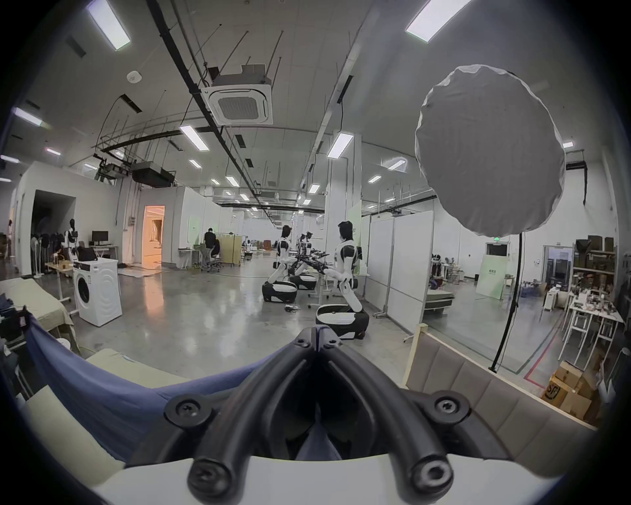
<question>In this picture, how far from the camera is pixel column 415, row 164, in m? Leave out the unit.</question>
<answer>6.98</answer>
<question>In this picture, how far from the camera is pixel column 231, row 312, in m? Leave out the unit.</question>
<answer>2.96</answer>
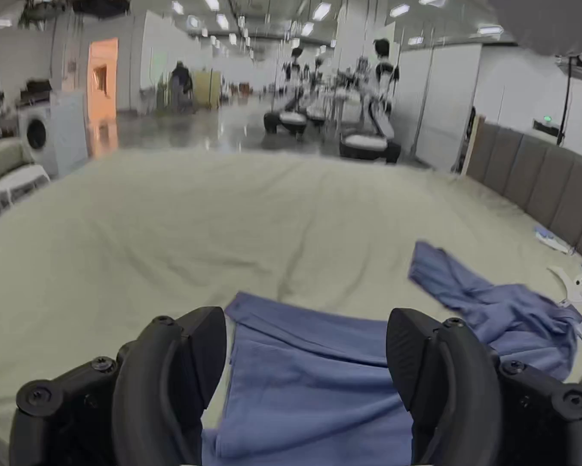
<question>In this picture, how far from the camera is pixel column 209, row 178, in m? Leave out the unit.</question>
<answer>0.73</answer>
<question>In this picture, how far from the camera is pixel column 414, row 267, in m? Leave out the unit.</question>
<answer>0.43</answer>
